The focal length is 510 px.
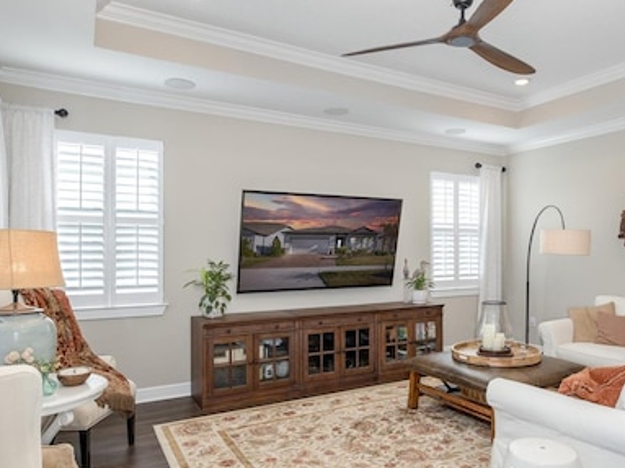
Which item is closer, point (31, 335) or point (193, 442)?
point (31, 335)

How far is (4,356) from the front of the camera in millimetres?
2535

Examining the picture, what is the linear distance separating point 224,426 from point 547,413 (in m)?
2.54

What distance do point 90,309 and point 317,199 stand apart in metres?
2.30

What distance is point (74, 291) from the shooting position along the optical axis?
14.9 ft

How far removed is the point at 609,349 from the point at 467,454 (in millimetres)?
1983

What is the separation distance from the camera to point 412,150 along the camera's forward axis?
604 centimetres

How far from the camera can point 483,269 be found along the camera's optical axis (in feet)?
20.7

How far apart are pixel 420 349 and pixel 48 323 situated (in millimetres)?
3853

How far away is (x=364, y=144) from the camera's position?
18.9 feet

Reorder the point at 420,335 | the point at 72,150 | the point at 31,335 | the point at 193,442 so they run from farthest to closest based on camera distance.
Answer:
the point at 420,335, the point at 72,150, the point at 193,442, the point at 31,335

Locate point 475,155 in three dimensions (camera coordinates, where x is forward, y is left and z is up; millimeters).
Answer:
(6491, -2157, 1028)

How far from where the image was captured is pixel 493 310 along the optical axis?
4444 millimetres

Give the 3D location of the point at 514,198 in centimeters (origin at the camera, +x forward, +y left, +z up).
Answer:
(653, -272, 48)

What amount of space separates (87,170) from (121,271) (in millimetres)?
909

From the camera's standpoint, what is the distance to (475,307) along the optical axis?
6.41m

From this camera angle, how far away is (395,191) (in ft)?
19.4

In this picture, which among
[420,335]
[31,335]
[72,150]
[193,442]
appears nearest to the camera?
[31,335]

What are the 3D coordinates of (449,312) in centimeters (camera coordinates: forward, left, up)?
(623, -175, -100)

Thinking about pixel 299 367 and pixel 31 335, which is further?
pixel 299 367

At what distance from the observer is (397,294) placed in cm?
596

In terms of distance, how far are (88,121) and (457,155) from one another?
4128 millimetres

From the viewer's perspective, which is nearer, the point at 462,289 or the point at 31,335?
the point at 31,335
